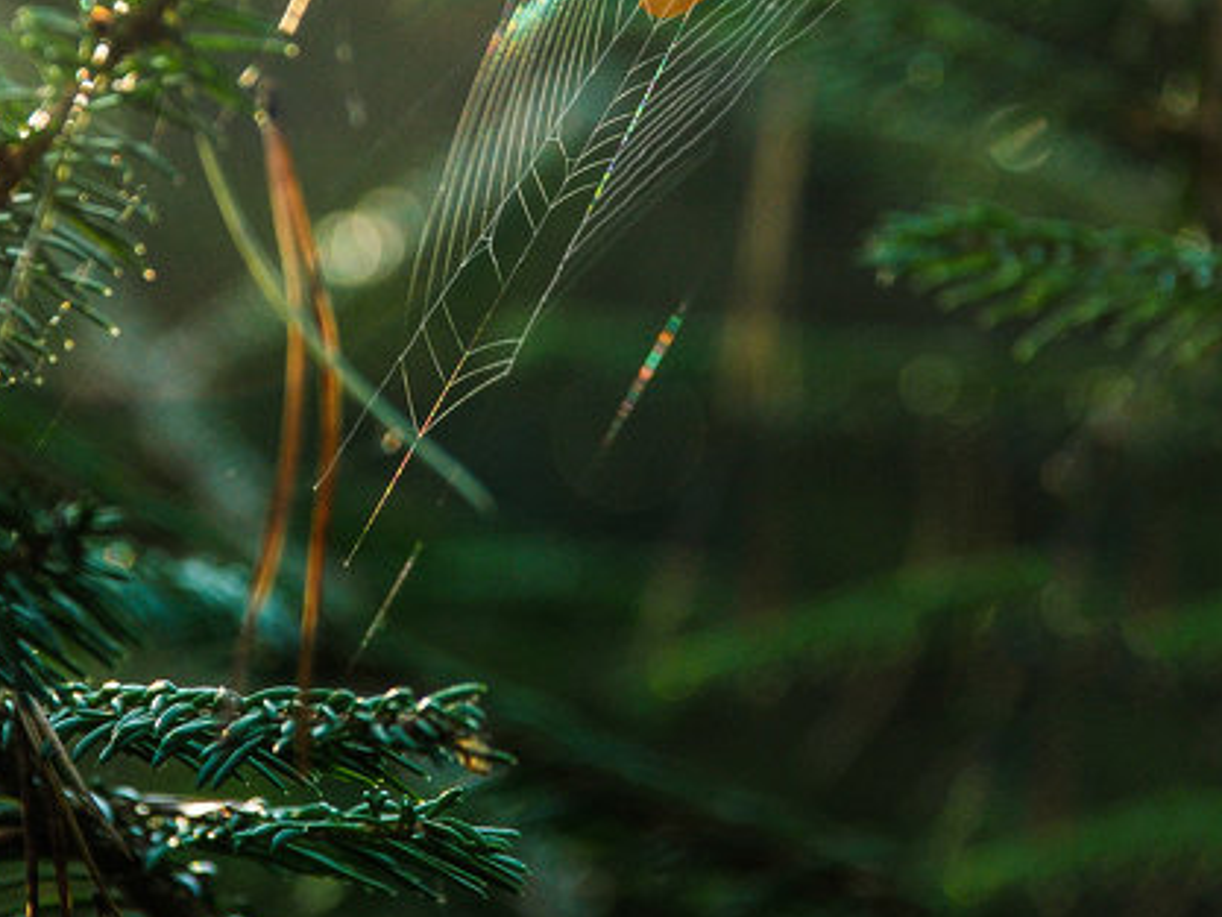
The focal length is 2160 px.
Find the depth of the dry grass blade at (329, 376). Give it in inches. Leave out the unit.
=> 9.5
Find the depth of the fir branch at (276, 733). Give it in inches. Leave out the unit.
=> 7.8
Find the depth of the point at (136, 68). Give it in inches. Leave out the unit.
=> 7.9
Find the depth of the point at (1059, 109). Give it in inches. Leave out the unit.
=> 12.7
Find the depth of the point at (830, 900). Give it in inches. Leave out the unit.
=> 12.5
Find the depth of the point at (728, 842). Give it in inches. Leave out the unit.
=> 12.5
